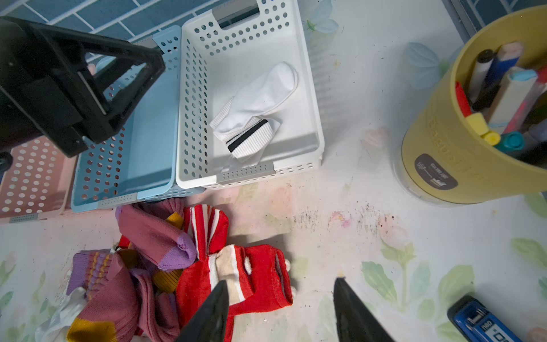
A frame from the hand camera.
To center the gripper on the white basket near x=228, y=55, go left or right? Format: JSON
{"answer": "left"}
The white basket - up or down from the tool axis in the wrist image? Format: JSON
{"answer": "up"}
How far does the TCP still need to travel forward to reach the level of the white basket (centimetres)? Format: JSON
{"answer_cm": 41.4}
